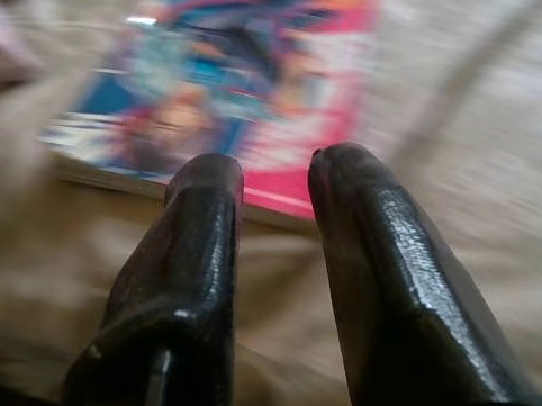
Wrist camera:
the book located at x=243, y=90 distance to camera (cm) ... 25
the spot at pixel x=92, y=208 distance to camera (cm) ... 21
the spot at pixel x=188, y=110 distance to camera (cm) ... 24
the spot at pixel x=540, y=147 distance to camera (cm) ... 26
